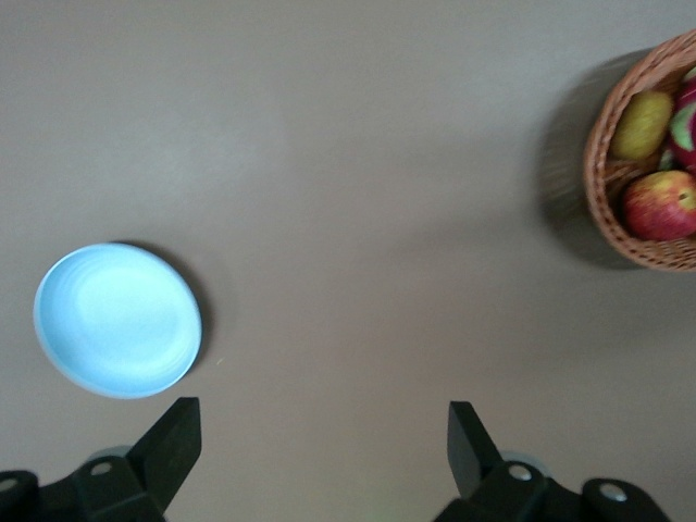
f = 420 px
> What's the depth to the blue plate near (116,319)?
20.8 in.
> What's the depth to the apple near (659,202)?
16.5 in.
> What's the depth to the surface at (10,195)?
19.5 in.
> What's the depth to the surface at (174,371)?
21.0 in.
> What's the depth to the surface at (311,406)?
22.3 in.
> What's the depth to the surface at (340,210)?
19.7 in.
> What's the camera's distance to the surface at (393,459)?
23.2 in.
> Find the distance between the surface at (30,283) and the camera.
20.6 in.
